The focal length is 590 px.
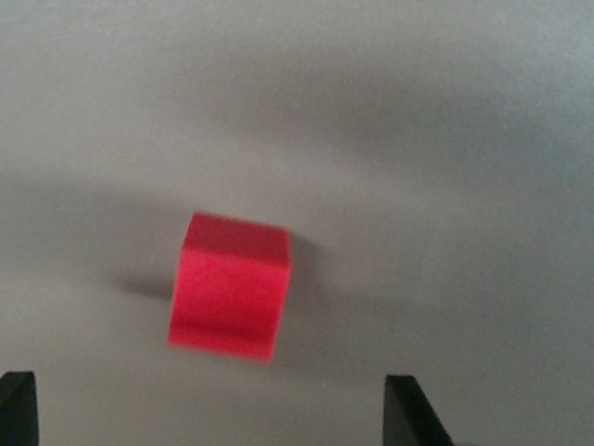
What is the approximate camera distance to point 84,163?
0.199 meters

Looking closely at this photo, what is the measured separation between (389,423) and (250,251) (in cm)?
6.5

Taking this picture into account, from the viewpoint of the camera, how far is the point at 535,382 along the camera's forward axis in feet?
0.776

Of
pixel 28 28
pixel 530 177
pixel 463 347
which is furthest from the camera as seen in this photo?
pixel 463 347

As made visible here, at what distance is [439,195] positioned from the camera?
0.688ft

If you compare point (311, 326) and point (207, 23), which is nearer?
point (207, 23)

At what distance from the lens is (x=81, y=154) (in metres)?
0.198

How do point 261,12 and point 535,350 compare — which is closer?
point 261,12

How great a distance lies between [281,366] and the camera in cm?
23.0

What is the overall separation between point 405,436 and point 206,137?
11.4cm

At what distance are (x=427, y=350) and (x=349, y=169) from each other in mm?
77

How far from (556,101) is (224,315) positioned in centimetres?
13.0

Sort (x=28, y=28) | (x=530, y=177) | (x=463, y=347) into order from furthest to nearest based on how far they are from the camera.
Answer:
1. (x=463, y=347)
2. (x=530, y=177)
3. (x=28, y=28)

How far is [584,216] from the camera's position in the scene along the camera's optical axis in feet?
0.704

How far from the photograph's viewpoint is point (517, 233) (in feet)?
0.708

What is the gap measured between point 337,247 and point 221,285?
5.1 cm

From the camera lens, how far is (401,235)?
21.4cm

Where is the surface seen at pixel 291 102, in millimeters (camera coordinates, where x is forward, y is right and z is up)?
(196, -2, 40)

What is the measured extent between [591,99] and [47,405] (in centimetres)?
22.9

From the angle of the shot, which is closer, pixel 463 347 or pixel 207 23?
pixel 207 23

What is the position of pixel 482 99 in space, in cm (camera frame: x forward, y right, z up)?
(19.9, 6.1, 4.1)

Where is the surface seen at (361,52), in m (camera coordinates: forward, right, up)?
(0.192, 0.021, 0.056)

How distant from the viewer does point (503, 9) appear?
18.9cm
